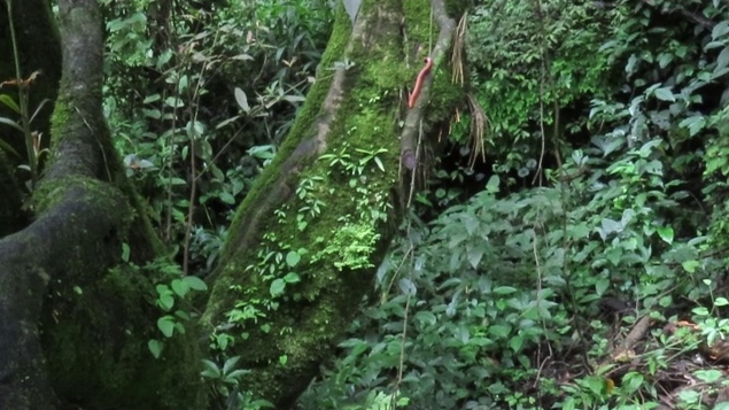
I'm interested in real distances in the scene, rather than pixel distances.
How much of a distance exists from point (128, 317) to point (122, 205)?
33cm

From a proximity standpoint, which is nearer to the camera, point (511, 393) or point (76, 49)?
point (76, 49)

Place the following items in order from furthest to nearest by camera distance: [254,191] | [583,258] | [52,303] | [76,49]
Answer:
[583,258] → [254,191] → [76,49] → [52,303]

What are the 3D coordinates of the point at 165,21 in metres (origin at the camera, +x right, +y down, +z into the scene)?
(-0.92, -0.85, 4.14)

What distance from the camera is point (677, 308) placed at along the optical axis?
426 centimetres

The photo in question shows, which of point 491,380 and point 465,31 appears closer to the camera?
point 465,31

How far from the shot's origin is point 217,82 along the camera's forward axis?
5248mm

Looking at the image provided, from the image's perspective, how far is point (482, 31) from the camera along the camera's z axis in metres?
5.40

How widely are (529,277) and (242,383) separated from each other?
1.69 m

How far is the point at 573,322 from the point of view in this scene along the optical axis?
413 centimetres

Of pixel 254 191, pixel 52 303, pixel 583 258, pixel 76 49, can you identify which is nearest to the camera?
pixel 52 303

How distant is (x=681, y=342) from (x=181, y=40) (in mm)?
2632

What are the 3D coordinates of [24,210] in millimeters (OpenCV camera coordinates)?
(-949, 13, 2431)

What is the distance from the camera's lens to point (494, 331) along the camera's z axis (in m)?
3.92

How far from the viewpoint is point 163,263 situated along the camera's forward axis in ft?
8.27

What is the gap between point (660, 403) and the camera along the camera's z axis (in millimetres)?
3709

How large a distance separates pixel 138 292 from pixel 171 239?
1.72 metres

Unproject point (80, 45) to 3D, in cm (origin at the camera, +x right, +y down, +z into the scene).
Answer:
(-82, -46, 255)

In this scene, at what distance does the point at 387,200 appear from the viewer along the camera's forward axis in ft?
11.6

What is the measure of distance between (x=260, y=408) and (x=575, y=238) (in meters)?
1.97

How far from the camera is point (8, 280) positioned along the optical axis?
4.99 ft

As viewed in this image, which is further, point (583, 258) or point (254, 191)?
point (583, 258)

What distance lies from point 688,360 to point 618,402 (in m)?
0.41
